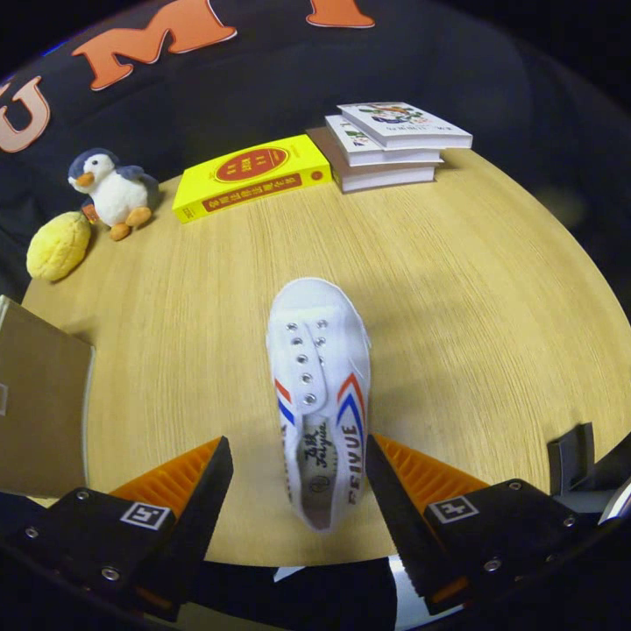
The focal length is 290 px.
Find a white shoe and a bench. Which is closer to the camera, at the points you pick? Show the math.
White shoe: pixel (322, 386), depth ≈ 20.1 cm
Bench: pixel (468, 289), depth ≈ 26.6 cm
Comparison: 20.1 < 26.6
Answer: white shoe
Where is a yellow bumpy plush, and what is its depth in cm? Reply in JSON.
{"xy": [58, 245], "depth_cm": 40.4}
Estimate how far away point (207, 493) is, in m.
0.098
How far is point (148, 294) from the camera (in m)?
0.371
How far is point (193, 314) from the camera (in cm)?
33.3
